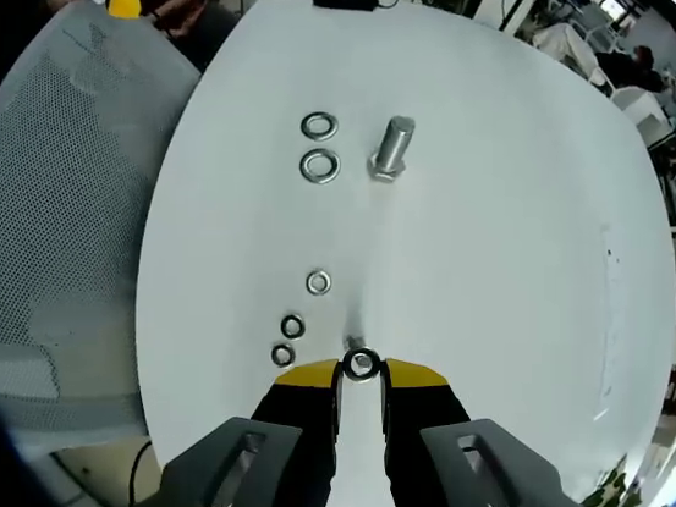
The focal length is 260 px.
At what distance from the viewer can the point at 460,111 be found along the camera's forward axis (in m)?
0.25

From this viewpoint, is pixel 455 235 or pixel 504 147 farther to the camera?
pixel 504 147

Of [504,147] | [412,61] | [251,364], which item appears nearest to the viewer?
[251,364]

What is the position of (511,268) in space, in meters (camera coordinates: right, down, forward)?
(0.169, 0.015, 0.212)

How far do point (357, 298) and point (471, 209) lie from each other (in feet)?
0.45

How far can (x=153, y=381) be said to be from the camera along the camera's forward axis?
18.1cm

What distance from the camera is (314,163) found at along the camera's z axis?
225 mm

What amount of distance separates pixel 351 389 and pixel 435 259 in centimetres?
13.0

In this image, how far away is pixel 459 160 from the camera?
233 mm

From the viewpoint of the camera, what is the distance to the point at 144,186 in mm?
228

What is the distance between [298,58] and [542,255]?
1.228 ft

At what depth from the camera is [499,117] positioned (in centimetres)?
25.1

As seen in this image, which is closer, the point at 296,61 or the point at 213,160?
the point at 213,160

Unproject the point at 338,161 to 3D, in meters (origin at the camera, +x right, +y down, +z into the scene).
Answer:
(0.000, -0.083, 0.225)

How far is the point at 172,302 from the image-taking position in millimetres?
197

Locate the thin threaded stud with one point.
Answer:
(356, 345)

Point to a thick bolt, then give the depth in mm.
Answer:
[391, 149], 183 mm

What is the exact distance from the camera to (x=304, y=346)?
0.19 meters

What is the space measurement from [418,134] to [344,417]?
0.27m
